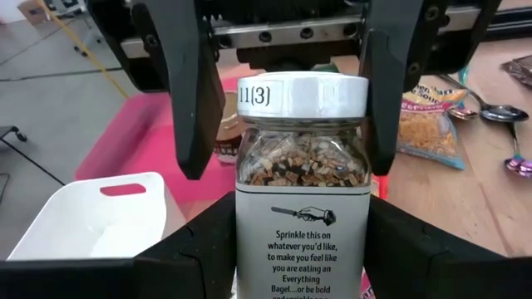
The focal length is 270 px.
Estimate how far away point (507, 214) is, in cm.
25.7
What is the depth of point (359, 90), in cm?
8.0
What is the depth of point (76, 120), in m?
2.289
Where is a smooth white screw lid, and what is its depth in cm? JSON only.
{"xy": [303, 96], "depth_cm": 7.5}
